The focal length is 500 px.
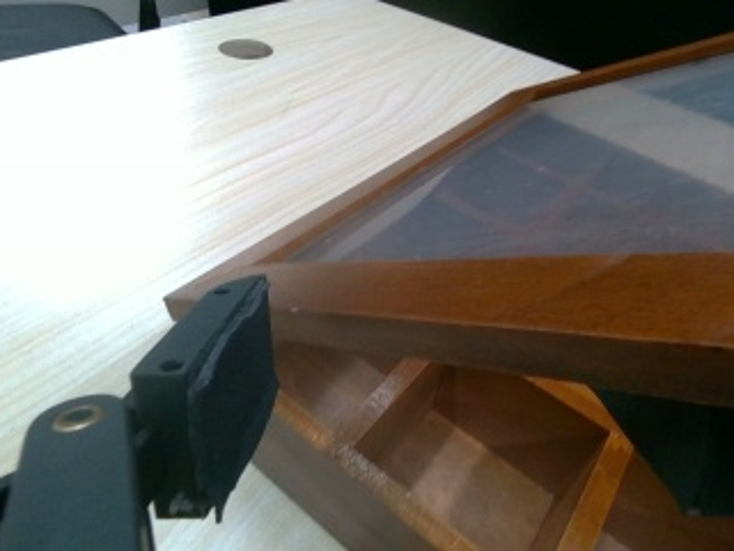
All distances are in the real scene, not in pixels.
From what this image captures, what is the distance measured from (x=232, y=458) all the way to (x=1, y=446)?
152mm

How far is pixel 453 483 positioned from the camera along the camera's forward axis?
18.3cm

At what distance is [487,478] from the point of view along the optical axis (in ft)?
0.608

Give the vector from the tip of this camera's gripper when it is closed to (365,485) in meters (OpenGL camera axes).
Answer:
(-0.014, -0.049, -0.018)

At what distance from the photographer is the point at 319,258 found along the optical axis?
0.188 m

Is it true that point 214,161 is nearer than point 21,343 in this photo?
No

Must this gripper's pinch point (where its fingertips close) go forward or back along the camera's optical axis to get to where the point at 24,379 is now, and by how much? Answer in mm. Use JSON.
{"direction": "forward", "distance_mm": 88}

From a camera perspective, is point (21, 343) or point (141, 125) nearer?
point (21, 343)

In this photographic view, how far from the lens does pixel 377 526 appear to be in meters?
0.137

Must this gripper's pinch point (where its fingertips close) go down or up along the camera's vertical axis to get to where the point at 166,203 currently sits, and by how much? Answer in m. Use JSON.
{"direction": "up", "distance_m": 0.048}

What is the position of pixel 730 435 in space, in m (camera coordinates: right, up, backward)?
(0.046, -0.020, -0.062)

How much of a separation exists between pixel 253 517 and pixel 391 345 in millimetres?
111

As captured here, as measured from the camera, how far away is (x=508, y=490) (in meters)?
0.183

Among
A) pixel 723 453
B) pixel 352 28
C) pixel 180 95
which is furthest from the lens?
pixel 352 28

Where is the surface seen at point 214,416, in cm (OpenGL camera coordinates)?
(-2.2, -2.1, -7.3)

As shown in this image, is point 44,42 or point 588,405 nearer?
point 588,405

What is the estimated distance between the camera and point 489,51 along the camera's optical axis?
0.540 metres

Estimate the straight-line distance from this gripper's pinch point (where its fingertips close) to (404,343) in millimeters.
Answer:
19

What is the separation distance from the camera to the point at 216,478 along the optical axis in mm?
75

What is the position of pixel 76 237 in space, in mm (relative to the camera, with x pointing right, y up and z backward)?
(-150, 20, -260)

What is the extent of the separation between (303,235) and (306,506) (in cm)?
10.0

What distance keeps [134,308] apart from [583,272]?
20.8 cm

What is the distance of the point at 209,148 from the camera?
335mm

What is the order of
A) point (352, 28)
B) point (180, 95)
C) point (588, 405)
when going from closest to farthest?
point (588, 405) < point (180, 95) < point (352, 28)

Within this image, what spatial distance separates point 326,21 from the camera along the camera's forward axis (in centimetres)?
54.9

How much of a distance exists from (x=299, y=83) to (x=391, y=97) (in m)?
0.079

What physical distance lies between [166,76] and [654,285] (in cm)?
42.4
